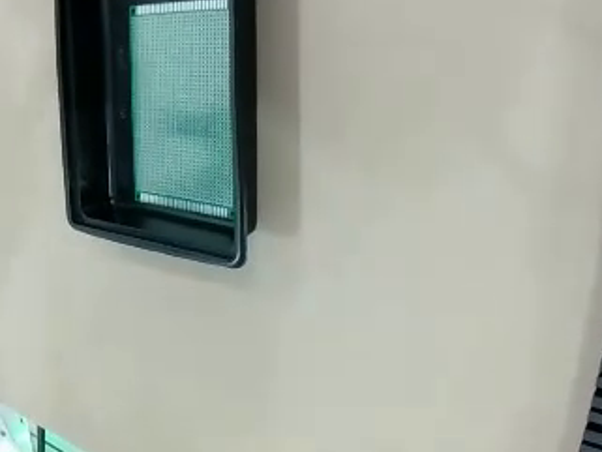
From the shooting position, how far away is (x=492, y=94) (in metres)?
0.278

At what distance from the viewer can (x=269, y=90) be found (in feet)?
1.120

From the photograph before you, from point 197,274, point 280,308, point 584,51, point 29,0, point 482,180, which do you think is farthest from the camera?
point 29,0

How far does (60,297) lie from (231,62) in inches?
10.29

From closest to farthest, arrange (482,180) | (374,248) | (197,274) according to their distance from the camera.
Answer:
(482,180), (374,248), (197,274)

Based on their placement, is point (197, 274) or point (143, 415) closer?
point (197, 274)

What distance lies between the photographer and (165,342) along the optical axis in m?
0.426

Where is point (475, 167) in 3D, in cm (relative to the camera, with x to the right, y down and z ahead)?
(7.7, -2.6, 28.9)

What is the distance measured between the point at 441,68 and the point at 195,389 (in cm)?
25.3

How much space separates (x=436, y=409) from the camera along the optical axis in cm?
32.4

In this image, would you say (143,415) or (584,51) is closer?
(584,51)

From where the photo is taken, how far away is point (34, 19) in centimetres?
43.2

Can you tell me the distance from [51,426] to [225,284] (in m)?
0.268

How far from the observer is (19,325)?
0.525 m

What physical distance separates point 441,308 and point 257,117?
0.442ft

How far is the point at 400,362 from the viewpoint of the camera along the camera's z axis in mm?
330

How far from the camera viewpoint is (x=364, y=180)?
322 millimetres

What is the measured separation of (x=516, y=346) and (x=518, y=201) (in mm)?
66

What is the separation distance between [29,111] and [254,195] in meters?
0.215

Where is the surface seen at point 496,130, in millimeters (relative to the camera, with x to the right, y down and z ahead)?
(84, -42, 280)

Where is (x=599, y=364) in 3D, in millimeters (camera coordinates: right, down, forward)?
(133, 57, 272)

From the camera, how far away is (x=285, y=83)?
334 mm

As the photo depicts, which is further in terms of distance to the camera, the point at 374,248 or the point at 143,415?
the point at 143,415
